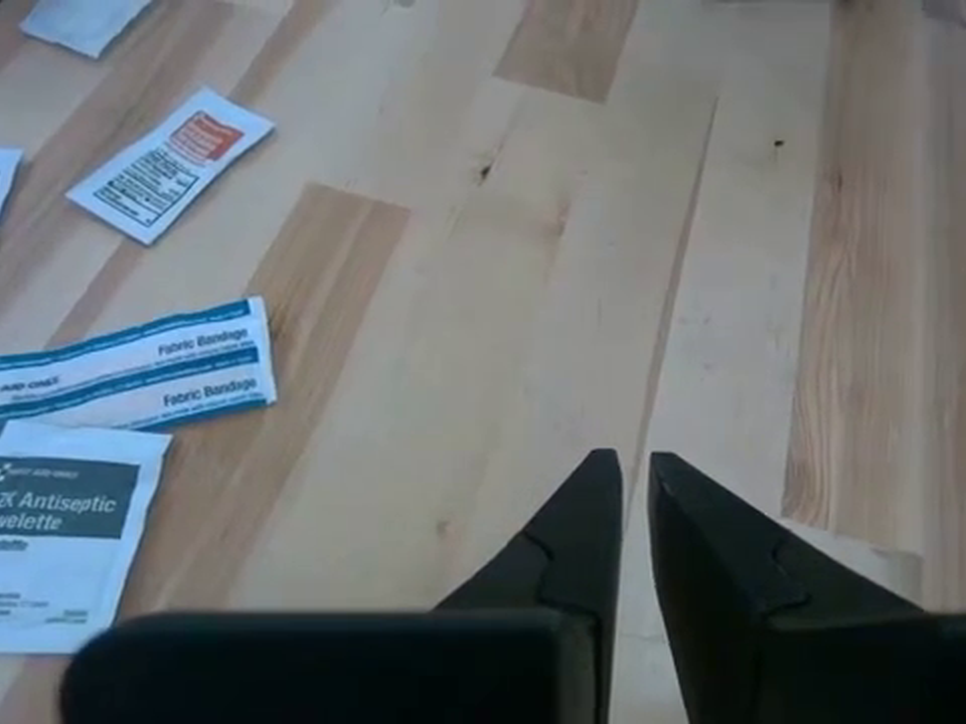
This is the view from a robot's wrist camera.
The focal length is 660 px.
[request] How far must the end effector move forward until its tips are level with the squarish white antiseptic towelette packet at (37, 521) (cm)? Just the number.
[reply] 4.4
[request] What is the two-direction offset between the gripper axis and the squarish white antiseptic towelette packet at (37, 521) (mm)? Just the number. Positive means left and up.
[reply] (+147, -40)
